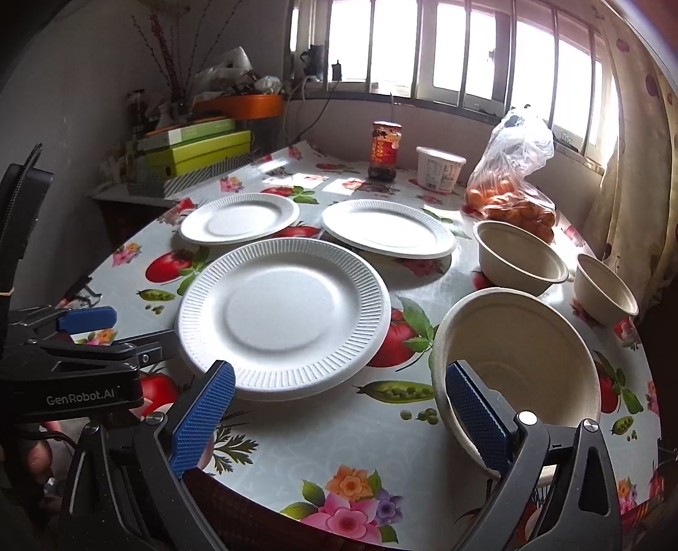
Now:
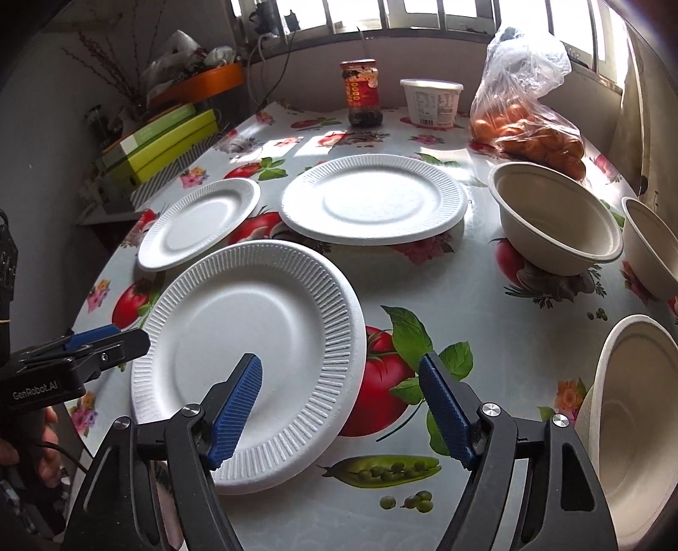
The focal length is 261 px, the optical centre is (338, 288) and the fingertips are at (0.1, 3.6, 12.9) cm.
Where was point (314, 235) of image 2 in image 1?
[351, 242]
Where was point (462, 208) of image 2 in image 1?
[452, 247]
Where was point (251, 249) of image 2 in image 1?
[302, 243]
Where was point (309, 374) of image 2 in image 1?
[348, 324]
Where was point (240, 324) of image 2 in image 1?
[290, 290]
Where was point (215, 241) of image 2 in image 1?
[259, 235]
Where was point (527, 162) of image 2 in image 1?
[504, 223]
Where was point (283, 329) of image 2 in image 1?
[326, 297]
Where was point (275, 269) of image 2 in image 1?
[322, 259]
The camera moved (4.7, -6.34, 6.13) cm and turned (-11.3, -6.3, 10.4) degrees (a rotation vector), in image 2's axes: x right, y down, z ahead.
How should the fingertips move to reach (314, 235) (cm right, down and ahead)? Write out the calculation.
Same point in image 1: (351, 242)
Lens distortion: small
Corrected for the turn = (351, 242) rotated by (11.3, 6.3, -10.4) degrees = (368, 181)
Shift in x = 368 - 314 = 54 px
Pixels from centre = 368 - 338 = 30 px
Depth = (focal length * move right - pixels from centre * move ahead) / shift = (261 * 4.7 - 30 * 6.13) / 54 = (1226.7 - 183.9) / 54 = 1042.8 / 54 = 19.3 cm
Right of the camera ≈ -1.8 cm
Down from the camera ≈ -4.1 cm
Offset = (right, down, depth) - fingertips = (-1.8, -4.1, 19.3) - (0.1, 3.6, 12.9) = (-1.9, -7.7, 6.4) cm
Would closing now pinch that exact spot? no
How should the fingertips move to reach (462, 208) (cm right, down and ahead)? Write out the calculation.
Same point in image 1: (452, 247)
Lens distortion: noticeable, but triangulation still works here
Corrected for the turn = (452, 247) rotated by (11.3, 6.3, -10.4) degrees = (481, 162)
Shift in y = 162 - 208 = -46 px
Pixels from centre = 162 - 288 = -126 px
Depth = (focal length * move down - pixels from centre * move ahead) / shift = (261 * (-6.34) - (-126) * 6.13) / (-46) = (-1654.74 - (-772.38)) / (-46) = -882.36 / (-46) = 19.2 cm
Right of the camera ≈ 10.3 cm
Down from the camera ≈ -6.6 cm
Offset = (right, down, depth) - fingertips = (10.3, -6.6, 19.2) - (0.1, 3.6, 12.9) = (10.2, -10.2, 6.3) cm
Would closing now pinch that exact spot? no
